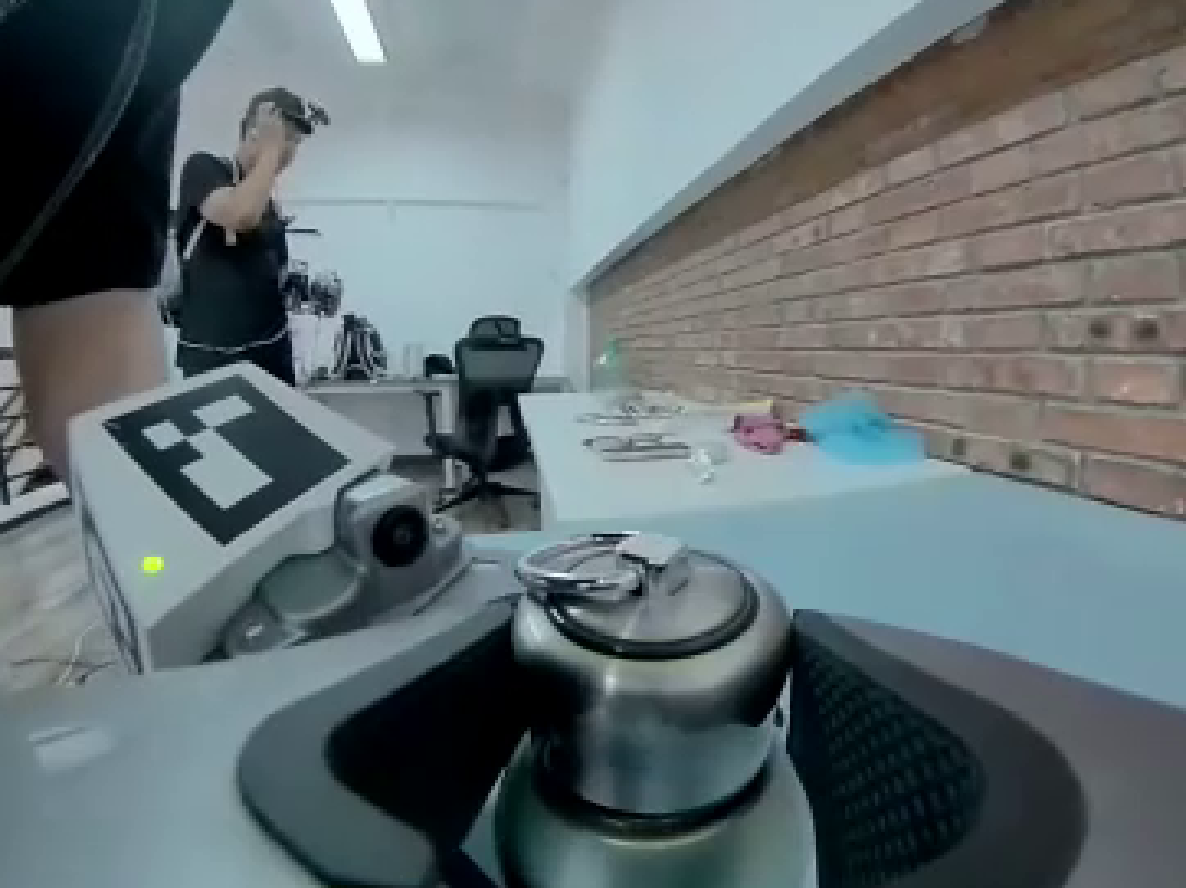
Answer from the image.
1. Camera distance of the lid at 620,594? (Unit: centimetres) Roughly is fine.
Approx. 8 centimetres.
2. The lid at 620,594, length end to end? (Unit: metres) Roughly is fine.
Approx. 0.04 metres.
